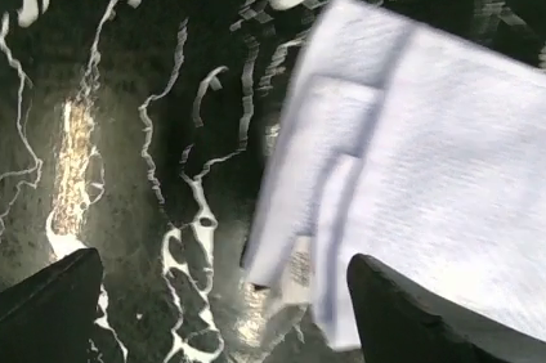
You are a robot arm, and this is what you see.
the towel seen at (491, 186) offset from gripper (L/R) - right: 12.1 cm
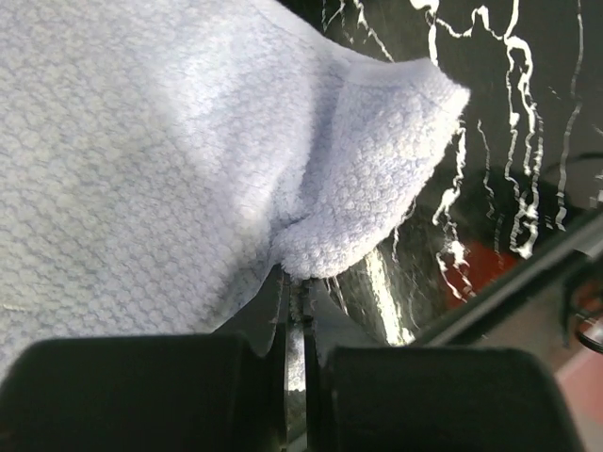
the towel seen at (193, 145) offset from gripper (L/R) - left: 3.3 cm
